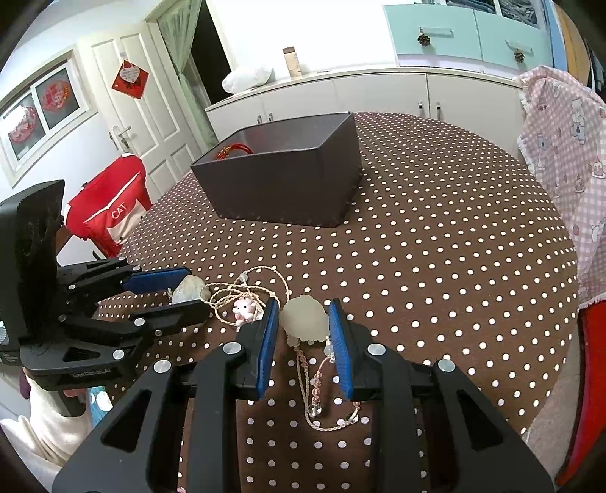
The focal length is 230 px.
1. is the surface at (x=244, y=121) nearer to camera compared to the surface at (x=359, y=110)
No.
2. Compute the depth of the surface at (x=288, y=257) in camera coordinates. Roughly is fine.
~0.17 m.
3. Please report the distance between the lens and the surface at (x=297, y=429). Roughly is fine.
~0.09 m.
4. Estimate depth: the surface at (x=303, y=92). Roughly is fine.
~0.84 m.
5. Tell me the distance between the camera and the surface at (x=174, y=316). Roughly is fine.
~0.12 m.
6. Please report the distance between the lens and the surface at (x=163, y=126). Roughly is fine.
~1.56 m.
